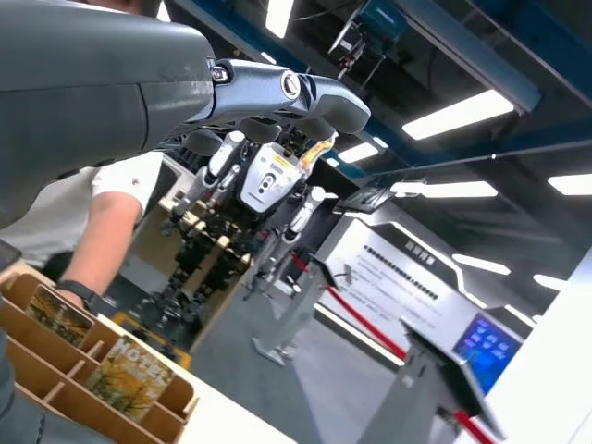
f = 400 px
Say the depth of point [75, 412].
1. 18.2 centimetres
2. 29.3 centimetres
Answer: 2
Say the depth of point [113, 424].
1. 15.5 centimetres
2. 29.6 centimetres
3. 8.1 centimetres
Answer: 2
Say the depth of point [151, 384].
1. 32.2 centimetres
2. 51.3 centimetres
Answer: 1
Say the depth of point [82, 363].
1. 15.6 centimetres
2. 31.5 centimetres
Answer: 2
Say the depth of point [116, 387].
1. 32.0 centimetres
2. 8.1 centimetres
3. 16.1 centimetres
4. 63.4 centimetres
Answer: 1
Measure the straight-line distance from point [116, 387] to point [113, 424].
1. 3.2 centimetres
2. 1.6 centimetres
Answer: 1
